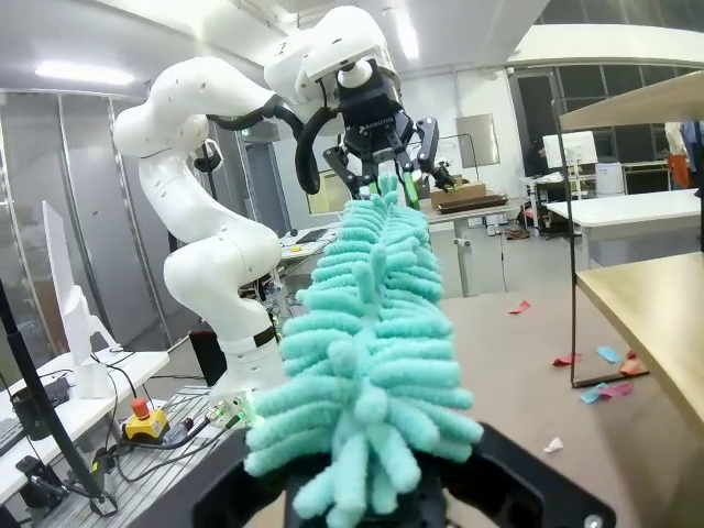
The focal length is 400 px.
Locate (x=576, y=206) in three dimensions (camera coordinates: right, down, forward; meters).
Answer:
(1.110, -0.340, 1.729)

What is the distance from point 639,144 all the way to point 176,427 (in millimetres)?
7155

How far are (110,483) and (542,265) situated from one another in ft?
12.020

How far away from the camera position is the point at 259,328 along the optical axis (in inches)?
28.96

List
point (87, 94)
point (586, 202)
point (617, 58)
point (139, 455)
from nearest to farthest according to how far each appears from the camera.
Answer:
1. point (139, 455)
2. point (586, 202)
3. point (87, 94)
4. point (617, 58)

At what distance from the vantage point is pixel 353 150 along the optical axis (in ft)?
1.431

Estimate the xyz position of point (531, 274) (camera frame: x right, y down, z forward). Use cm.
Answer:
(160.6, -0.3, 331.3)

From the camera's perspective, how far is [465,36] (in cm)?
392.6

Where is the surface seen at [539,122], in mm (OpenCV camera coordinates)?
(2912, -2376, 5401)

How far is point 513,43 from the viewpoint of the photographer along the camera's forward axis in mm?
4105

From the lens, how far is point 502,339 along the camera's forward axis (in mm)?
642

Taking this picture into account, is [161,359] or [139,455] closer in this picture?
[139,455]

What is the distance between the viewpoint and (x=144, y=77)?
317.2cm

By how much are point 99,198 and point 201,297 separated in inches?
130.99

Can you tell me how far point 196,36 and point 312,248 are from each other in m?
2.076

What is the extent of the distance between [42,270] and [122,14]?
2.020 m

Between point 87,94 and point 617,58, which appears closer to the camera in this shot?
point 87,94

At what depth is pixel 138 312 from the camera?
3537 millimetres

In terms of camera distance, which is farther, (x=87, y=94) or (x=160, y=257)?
(x=160, y=257)

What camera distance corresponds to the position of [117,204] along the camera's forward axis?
3.327 metres

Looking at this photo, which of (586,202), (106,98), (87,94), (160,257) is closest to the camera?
(586,202)

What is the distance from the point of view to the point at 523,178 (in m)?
5.534

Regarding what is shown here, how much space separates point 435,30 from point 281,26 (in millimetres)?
1862
